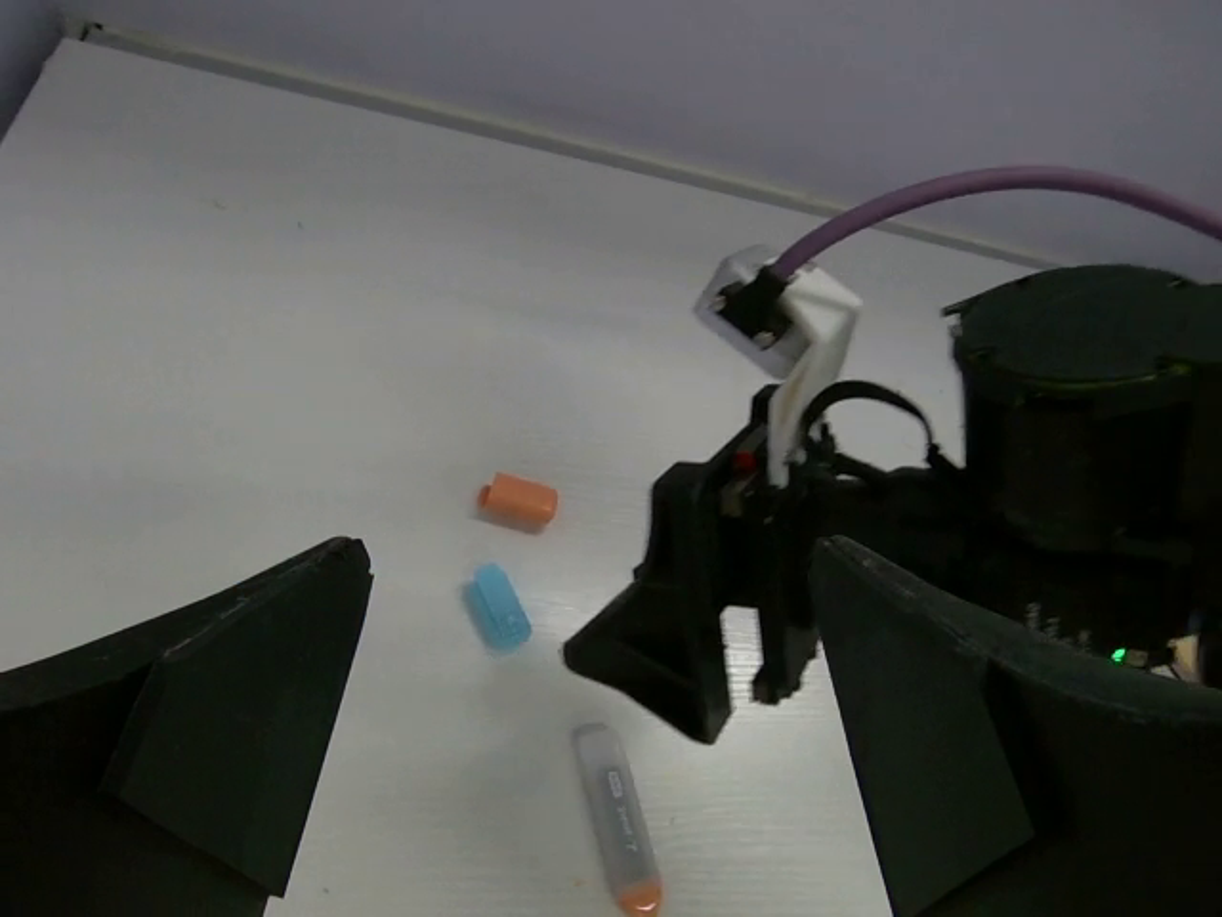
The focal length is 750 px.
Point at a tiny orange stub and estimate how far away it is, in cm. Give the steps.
Pixel: (524, 501)
Edges: (484, 489), (556, 510)
Span in the image = sqrt((556 - 484)**2 + (510 - 489)**2) = 75 px
Actual span ~ 4.3 cm
Depth = focal length * actual span / span in the image = 750 * 4.3 / 75 = 43.0 cm
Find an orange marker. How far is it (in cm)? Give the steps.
Pixel: (617, 816)
Edges: (595, 827), (642, 814)
Span in the image = sqrt((642 - 595)**2 + (827 - 814)**2) = 49 px
Actual span ~ 2.5 cm
Depth = focal length * actual span / span in the image = 750 * 2.5 / 49 = 38.3 cm
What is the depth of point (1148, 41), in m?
0.575
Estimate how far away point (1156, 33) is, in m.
0.570
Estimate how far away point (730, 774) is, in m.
0.408
